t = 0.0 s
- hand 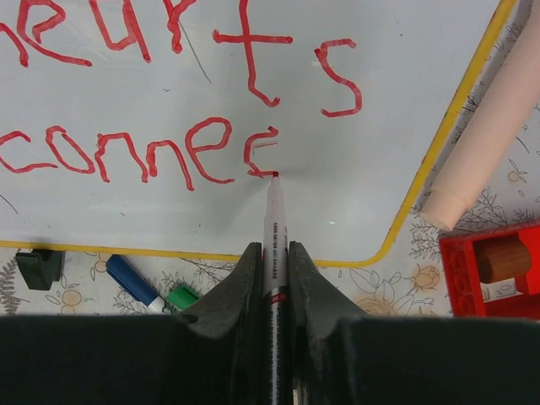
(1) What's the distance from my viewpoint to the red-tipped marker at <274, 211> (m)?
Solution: 0.149
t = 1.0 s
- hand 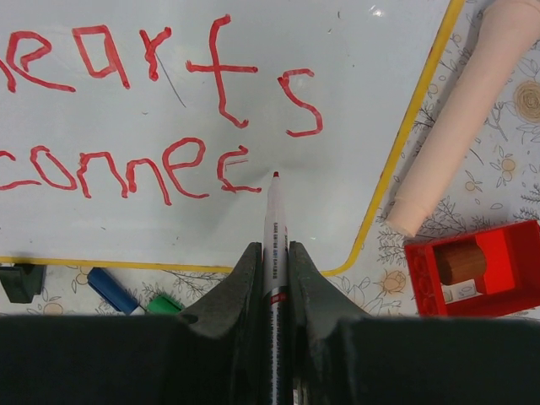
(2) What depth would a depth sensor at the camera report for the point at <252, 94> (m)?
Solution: 0.172
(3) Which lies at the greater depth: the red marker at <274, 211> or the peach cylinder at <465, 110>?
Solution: peach cylinder
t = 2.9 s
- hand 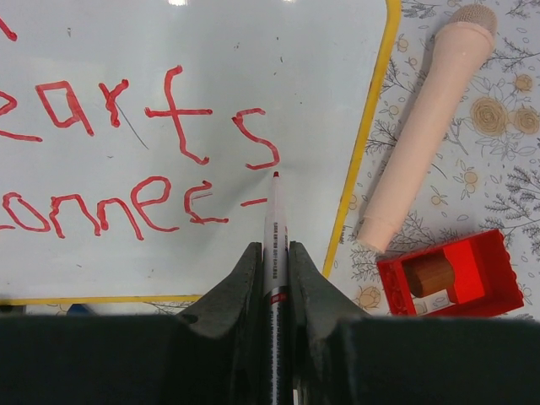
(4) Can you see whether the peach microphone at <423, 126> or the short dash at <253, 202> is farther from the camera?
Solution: peach microphone
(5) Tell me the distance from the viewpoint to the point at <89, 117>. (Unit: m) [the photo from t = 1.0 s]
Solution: 0.178
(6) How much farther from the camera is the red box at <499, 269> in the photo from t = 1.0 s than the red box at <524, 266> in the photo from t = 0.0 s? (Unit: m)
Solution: 0.040
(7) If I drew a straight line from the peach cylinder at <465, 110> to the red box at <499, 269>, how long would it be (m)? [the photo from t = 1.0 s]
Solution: 0.127
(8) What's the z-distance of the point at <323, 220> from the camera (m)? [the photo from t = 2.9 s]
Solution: 0.224
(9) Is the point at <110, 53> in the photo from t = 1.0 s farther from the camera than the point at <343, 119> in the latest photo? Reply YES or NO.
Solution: NO.
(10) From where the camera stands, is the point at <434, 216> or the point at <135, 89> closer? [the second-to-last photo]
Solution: point at <135, 89>
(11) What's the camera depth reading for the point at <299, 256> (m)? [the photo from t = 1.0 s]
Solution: 0.125
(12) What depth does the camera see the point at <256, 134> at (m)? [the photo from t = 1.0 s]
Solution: 0.186
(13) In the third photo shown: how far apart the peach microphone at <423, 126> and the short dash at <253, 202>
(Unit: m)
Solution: 0.172
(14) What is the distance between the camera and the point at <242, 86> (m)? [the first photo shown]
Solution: 0.159
